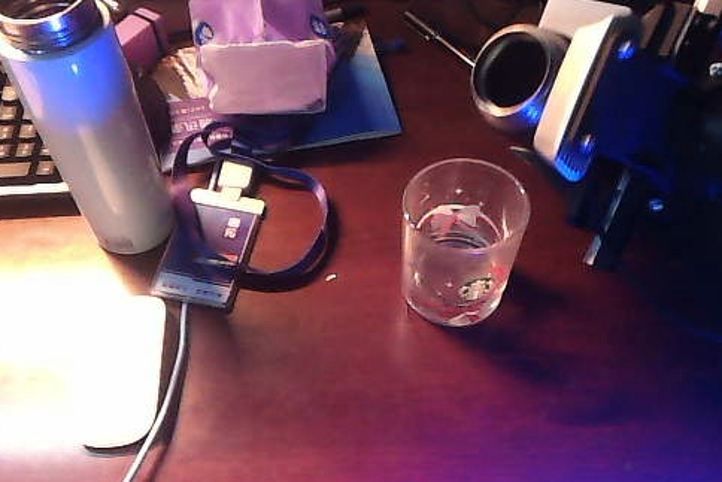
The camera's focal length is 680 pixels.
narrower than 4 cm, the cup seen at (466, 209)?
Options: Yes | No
No
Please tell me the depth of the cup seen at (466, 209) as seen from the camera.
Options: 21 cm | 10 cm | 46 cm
46 cm
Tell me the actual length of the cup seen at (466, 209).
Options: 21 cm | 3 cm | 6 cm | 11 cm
11 cm
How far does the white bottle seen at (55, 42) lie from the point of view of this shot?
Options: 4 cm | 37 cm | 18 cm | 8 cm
37 cm
